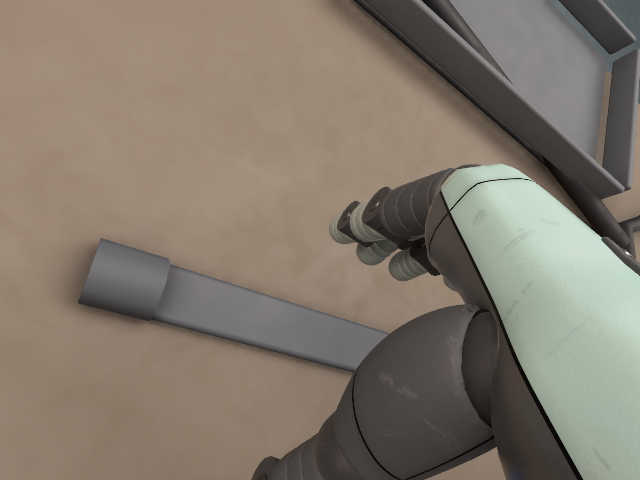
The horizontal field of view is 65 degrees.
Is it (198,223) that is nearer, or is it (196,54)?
(198,223)

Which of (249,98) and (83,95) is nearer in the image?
(83,95)

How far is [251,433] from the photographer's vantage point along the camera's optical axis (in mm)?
322

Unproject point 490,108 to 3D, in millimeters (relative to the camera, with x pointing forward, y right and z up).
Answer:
(509, 171, 132)

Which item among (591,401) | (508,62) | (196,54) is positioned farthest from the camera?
(508,62)

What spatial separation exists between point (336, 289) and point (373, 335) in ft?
0.144

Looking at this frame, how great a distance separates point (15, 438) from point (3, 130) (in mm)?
169

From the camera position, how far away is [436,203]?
0.438 feet

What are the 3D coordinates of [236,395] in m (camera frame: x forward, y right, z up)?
(0.322, -0.053, -0.099)

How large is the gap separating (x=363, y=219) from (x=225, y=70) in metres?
0.242

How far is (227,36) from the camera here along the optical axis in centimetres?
38.6

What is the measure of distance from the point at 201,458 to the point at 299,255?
149 mm

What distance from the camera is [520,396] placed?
7.9 centimetres

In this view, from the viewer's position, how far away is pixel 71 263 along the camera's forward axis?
29.2 cm

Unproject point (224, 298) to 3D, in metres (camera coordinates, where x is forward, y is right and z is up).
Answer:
(0.326, -0.061, -0.038)

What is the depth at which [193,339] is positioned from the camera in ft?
1.040

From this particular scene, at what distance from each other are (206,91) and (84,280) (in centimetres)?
15.9

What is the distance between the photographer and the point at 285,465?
0.446ft

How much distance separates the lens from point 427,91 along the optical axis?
49.2 centimetres

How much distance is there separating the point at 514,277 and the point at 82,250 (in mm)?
267

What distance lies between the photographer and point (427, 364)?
0.097 m

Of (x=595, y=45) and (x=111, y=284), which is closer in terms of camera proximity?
(x=111, y=284)

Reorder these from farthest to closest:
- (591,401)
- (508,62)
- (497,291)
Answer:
(508,62)
(497,291)
(591,401)
